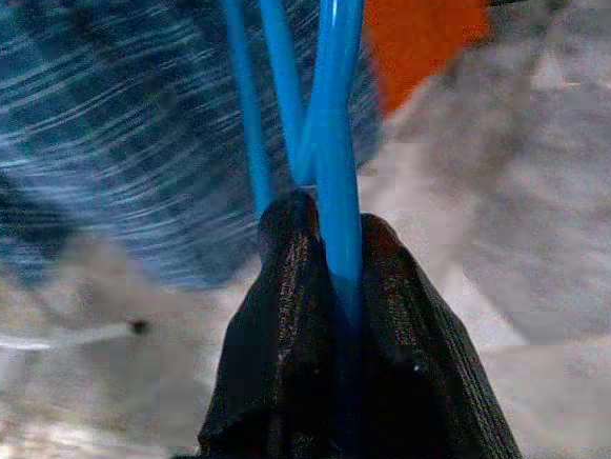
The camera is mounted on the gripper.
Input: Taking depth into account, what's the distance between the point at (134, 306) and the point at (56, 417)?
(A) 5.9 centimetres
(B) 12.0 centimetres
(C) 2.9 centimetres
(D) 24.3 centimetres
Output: (D)
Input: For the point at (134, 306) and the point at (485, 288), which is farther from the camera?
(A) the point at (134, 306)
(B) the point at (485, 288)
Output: (A)
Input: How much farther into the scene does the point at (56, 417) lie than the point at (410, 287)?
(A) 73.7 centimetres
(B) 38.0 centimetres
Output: (A)
